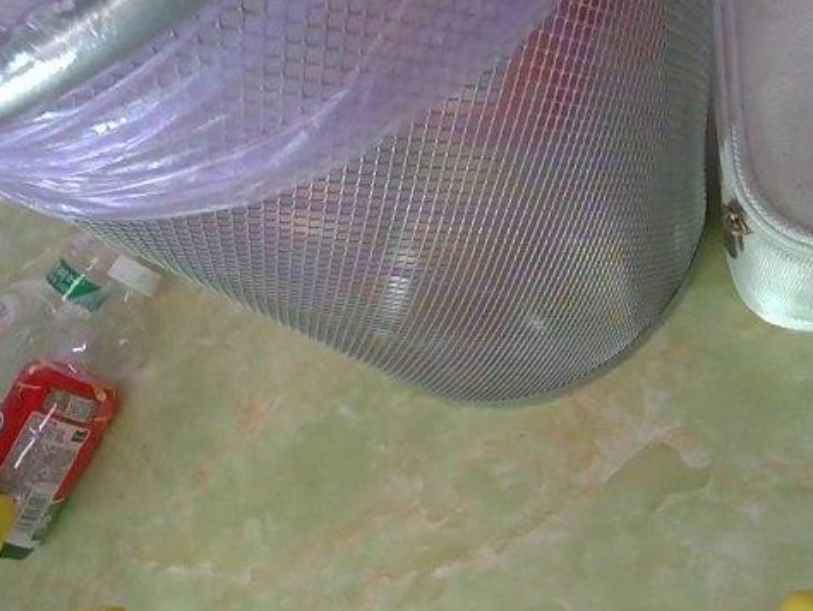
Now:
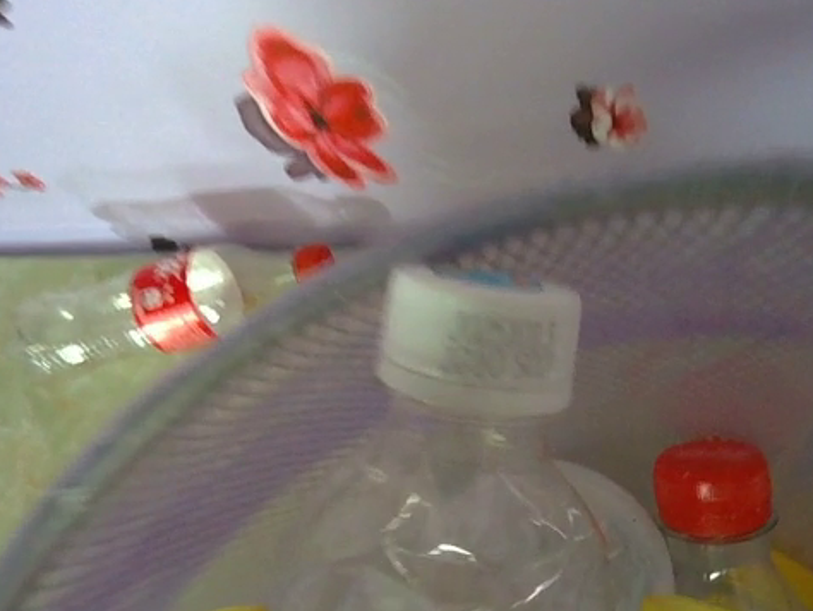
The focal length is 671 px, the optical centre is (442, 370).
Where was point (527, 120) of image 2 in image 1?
out of view
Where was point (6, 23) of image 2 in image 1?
out of view
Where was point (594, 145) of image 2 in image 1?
out of view
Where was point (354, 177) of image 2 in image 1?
out of view
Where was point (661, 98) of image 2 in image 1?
out of view
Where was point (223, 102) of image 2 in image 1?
out of view
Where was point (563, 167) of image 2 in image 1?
out of view
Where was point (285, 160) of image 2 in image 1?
out of view
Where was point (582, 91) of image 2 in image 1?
out of view
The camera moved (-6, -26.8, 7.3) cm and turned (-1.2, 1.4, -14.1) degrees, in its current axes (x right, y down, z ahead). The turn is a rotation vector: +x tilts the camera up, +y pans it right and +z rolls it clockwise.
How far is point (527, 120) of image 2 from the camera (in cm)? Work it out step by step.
In image 1: out of view, so can't triangulate
Estimated depth ≈ 34.3 cm
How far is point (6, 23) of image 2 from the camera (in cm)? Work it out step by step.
In image 1: out of view, so can't triangulate
Estimated depth ≈ 33.8 cm
